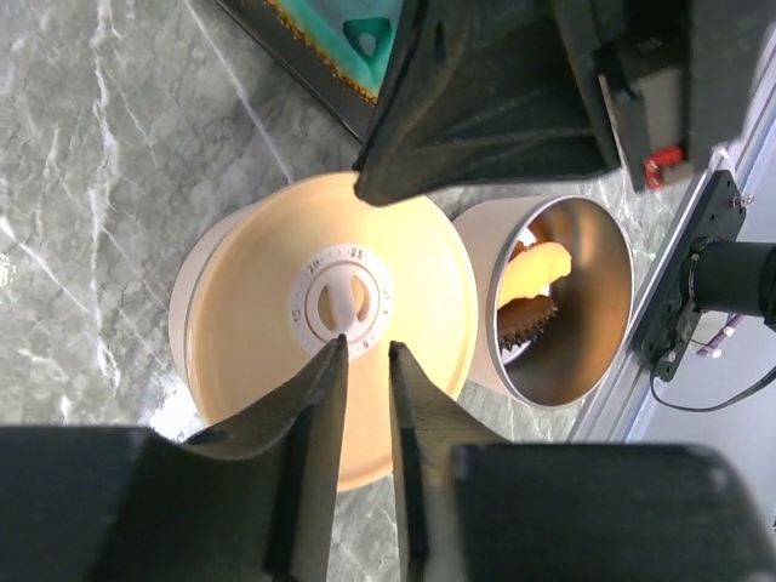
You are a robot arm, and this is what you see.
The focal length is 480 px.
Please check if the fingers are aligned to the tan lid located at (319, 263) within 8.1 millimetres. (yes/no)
No.
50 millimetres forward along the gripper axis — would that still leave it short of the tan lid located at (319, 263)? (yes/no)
No.
